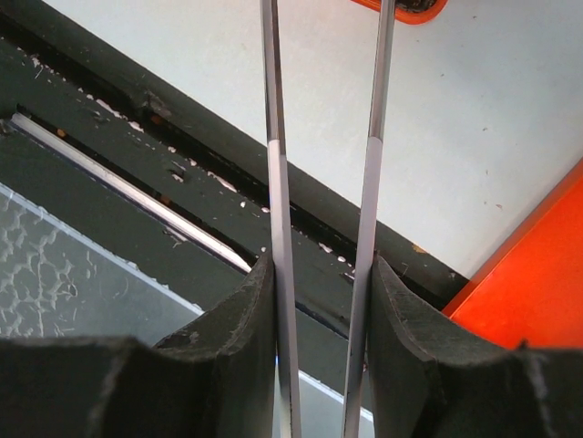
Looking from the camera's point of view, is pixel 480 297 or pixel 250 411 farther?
pixel 480 297

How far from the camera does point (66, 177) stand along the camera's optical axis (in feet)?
1.077

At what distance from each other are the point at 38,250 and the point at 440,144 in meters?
0.355

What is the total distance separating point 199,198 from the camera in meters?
0.304

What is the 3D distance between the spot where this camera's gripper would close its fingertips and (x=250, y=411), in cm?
7.4

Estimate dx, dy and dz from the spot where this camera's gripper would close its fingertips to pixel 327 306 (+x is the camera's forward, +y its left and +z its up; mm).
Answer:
(162, -16, -52)

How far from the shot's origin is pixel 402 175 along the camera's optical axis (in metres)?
0.254

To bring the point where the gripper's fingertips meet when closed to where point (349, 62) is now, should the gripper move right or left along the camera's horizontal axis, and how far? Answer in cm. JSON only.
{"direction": "right", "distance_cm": 2.2}

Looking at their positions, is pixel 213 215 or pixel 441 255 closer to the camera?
pixel 441 255

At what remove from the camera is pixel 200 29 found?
253 mm

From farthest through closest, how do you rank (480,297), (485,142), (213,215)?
1. (213,215)
2. (480,297)
3. (485,142)

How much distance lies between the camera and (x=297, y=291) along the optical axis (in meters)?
0.314

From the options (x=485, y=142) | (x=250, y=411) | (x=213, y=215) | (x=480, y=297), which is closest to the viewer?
(x=250, y=411)

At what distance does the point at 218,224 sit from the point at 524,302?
0.760 ft

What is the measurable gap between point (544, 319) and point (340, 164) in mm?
184

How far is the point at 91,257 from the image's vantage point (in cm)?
35.8

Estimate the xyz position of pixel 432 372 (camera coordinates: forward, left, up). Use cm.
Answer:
(5.5, -2.0, -2.2)

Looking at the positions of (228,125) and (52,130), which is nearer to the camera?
(228,125)

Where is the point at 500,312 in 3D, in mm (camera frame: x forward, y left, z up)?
(270, -151, -68)

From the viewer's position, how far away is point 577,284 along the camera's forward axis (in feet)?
0.808

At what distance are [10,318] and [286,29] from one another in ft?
1.330

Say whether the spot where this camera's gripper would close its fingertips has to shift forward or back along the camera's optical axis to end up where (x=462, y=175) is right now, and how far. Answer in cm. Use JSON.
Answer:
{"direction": "forward", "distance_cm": 9.4}

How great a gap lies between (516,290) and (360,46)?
0.635 feet

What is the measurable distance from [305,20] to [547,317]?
0.258m

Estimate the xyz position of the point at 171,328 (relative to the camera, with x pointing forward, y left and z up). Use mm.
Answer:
(368, 108, -99)

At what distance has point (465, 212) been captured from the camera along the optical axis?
0.252m

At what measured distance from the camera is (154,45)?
0.267 meters
